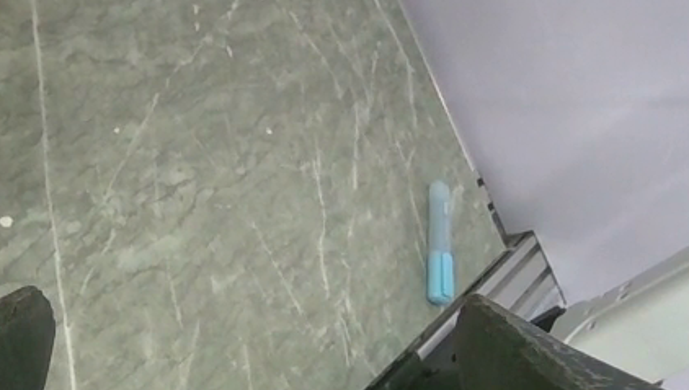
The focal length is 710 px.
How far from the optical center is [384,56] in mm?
682

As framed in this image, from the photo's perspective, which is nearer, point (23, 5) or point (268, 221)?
point (23, 5)

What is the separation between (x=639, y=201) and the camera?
2.376ft

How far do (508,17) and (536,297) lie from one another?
0.964ft

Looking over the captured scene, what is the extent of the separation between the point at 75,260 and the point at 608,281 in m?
0.577

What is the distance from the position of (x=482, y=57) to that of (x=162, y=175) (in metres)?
0.427

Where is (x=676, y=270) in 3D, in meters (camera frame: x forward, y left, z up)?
(0.427, -0.192, -0.044)

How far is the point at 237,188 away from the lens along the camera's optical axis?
498 millimetres

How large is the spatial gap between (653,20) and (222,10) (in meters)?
0.389

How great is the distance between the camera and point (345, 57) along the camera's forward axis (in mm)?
634

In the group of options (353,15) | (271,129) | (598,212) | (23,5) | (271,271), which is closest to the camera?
(23,5)

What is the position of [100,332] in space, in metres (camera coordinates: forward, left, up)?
(0.392, 0.141, -0.079)

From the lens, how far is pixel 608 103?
2.322ft

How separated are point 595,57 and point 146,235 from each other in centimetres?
47.6

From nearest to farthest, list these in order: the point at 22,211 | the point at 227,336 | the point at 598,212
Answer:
1. the point at 22,211
2. the point at 227,336
3. the point at 598,212

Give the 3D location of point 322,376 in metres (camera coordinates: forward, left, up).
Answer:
(0.511, 0.017, -0.132)

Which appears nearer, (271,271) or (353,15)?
(271,271)

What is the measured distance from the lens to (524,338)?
11.4 cm

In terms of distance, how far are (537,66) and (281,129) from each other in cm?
31.4

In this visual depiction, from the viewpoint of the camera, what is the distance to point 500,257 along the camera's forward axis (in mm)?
755

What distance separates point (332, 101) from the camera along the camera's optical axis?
0.604m

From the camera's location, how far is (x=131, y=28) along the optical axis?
1.532 ft

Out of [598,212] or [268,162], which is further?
[598,212]
